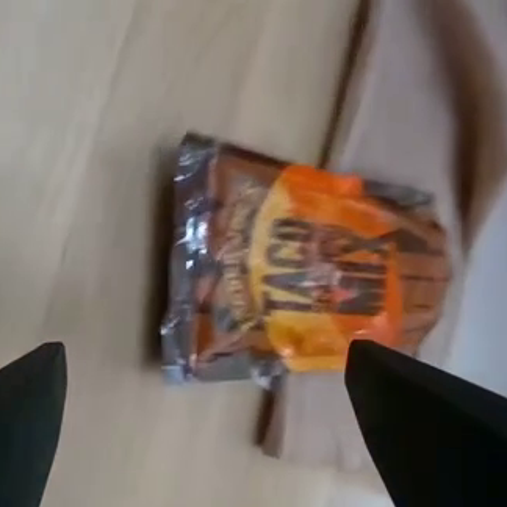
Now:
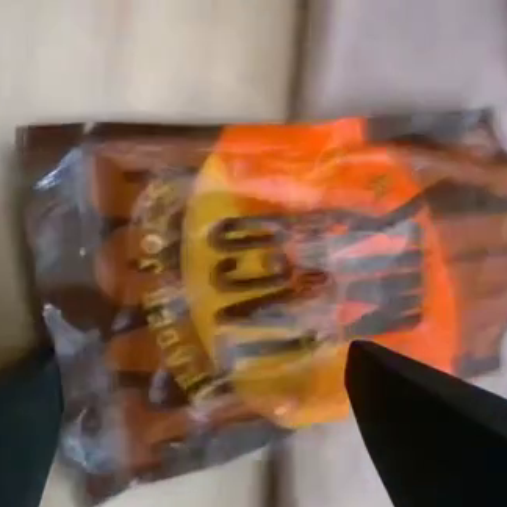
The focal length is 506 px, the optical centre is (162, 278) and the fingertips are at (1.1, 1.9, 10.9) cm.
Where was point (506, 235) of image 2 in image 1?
[434, 271]
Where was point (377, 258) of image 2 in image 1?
[360, 265]
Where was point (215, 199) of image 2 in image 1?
[275, 206]
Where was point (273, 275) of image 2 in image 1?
[300, 261]
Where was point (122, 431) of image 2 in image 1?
[193, 343]
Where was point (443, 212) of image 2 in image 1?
[401, 247]
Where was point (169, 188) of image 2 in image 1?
[252, 192]
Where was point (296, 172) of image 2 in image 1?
[322, 202]
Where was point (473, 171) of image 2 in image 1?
[419, 228]
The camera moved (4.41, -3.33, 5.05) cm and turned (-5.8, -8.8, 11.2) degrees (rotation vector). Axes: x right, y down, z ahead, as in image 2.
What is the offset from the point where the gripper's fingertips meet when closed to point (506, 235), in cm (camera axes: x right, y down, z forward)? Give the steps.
Match in image 1: (434, 271)
Lens distortion: small
Without the rotation = (434, 271) rotated by (5.8, 8.8, -11.2) degrees = (535, 149)
Disparity in y = 149 - 235 = -86 px
Pixels from centre = 149 - 278 = -129 px
Depth = (focal length * move down - pixels from centre * move ahead) / disparity = (506 * (-3.33) - (-129) * 5.05) / (-86) = (-1684.98 - (-651.45)) / (-86) = -1033.53 / (-86) = 12.0 cm
Right of the camera = (x - centre x) * depth / focal length = (506 - 162) * 12.0 / 506 = 8.2 cm
Down from the camera = (y - centre y) * depth / focal length = (235 - 278) * 12.0 / 506 = -1.0 cm
From the fingertips = (right, down, depth) - fingertips = (8.2, -1.0, 12.0) - (1.1, 1.9, 10.9) = (7.1, -2.9, 1.1) cm
Between the fingers? no
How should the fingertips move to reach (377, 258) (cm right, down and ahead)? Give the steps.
Match in image 1: (360, 265)
Lens distortion: small
Without the rotation = (360, 265) rotated by (5.8, 8.8, -11.2) degrees = (447, 161)
Disparity in y = 161 - 258 = -97 px
Pixels from centre = 161 - 278 = -117 px
Depth = (focal length * move down - pixels from centre * move ahead) / disparity = (506 * (-3.33) - (-117) * 5.05) / (-97) = (-1684.98 - (-590.85)) / (-97) = -1094.13 / (-97) = 11.3 cm
Right of the camera = (x - centre x) * depth / focal length = (377 - 162) * 11.3 / 506 = 4.8 cm
Down from the camera = (y - centre y) * depth / focal length = (258 - 278) * 11.3 / 506 = -0.4 cm
From the fingertips = (right, down, depth) - fingertips = (4.8, -0.4, 11.3) - (1.1, 1.9, 10.9) = (3.7, -2.3, 0.4) cm
Between the fingers? no
